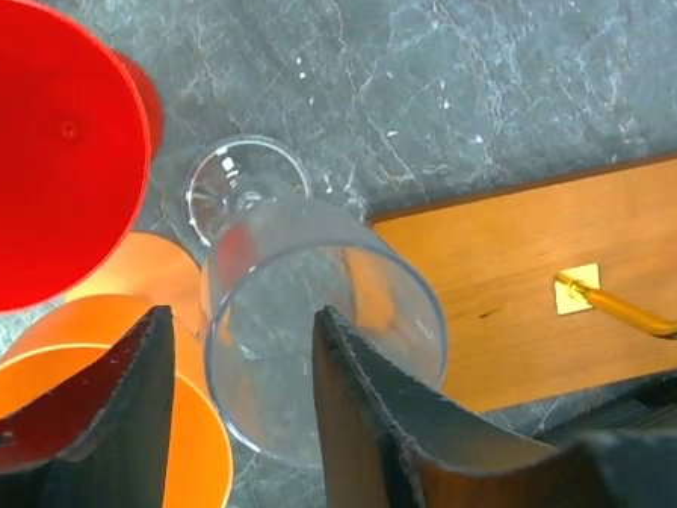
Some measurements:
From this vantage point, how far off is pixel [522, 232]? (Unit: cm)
~35.5 centimetres

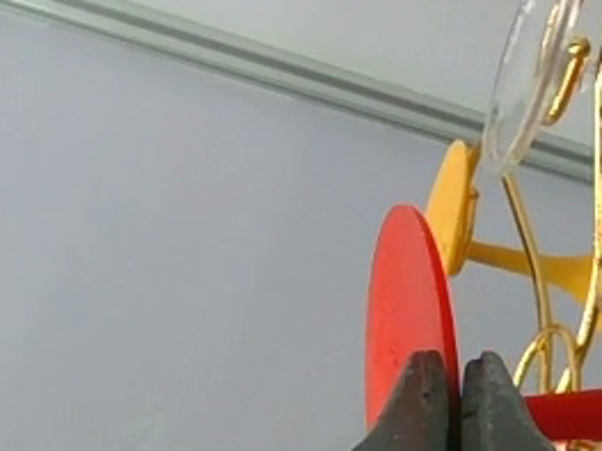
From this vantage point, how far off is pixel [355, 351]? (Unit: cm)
~88.1 centimetres

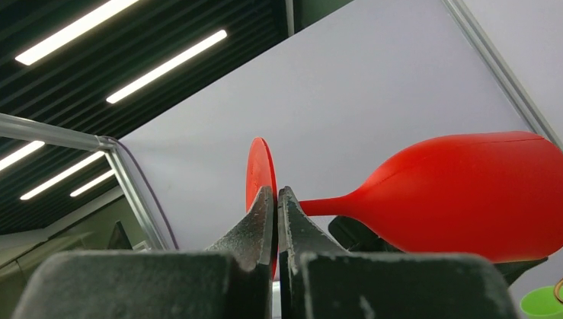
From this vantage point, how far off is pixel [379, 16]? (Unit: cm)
~89.9 centimetres

